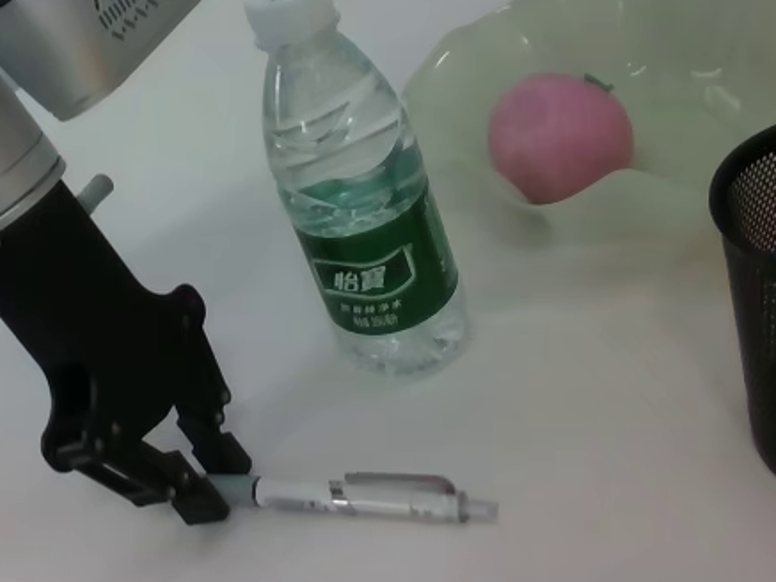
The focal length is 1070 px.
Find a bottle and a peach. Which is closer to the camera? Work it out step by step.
Bottle: at (359, 199), depth ~ 41.3 cm
Peach: at (560, 137), depth ~ 48.9 cm
Compare the depths: 41.3 < 48.9
Answer: bottle
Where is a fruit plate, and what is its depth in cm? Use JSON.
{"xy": [670, 13], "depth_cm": 57.3}
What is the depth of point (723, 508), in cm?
36.2
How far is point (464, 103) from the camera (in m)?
0.57
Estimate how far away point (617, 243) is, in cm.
48.8
